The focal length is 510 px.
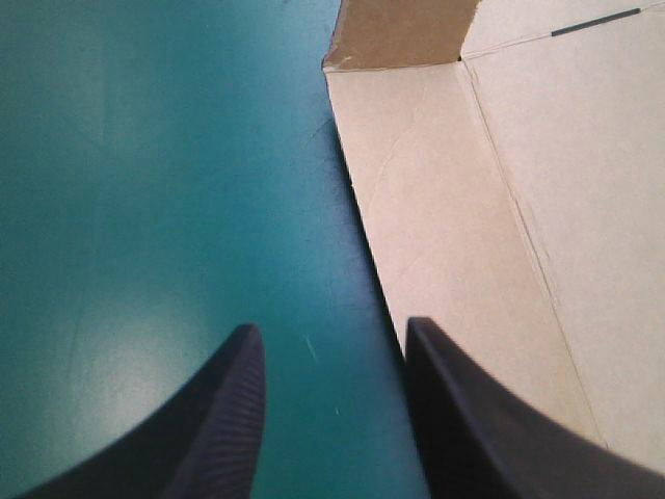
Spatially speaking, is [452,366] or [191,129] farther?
[191,129]

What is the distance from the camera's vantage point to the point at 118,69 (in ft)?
1.127

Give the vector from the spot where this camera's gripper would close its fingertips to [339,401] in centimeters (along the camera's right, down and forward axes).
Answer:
(0.5, 7.1, 17.6)

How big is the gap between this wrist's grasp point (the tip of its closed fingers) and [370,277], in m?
0.191

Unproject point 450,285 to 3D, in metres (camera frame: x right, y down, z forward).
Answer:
(0.073, 0.037, 0.306)

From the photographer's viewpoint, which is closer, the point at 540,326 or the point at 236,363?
the point at 236,363

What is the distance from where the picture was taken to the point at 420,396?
0.104m

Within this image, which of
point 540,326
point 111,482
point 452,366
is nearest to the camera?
point 111,482

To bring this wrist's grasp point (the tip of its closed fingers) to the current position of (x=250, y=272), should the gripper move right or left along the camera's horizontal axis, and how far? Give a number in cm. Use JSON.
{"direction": "left", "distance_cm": 4.9}

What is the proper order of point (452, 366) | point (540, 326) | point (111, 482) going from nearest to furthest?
point (111, 482) → point (452, 366) → point (540, 326)

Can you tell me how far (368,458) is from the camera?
290mm

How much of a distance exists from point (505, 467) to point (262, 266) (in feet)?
0.847

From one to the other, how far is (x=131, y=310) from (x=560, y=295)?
0.835ft

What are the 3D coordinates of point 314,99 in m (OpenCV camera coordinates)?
(-0.009, -0.081, 0.334)

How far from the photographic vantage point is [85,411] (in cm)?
30.1

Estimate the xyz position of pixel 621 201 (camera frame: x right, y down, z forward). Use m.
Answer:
(0.176, -0.014, 0.312)

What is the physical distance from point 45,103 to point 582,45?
0.351 metres

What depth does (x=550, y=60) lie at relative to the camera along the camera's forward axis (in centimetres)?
33.2

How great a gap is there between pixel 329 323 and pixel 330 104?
138 millimetres

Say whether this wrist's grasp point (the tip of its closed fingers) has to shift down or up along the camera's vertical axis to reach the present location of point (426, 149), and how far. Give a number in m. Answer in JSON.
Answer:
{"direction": "up", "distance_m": 0.079}

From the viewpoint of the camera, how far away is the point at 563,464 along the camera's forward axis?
2.48 inches

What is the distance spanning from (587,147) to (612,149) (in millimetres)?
15

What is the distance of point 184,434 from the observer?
0.246 ft

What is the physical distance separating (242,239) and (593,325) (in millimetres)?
212

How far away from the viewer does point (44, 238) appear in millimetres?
322

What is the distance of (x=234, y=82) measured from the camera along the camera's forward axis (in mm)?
338
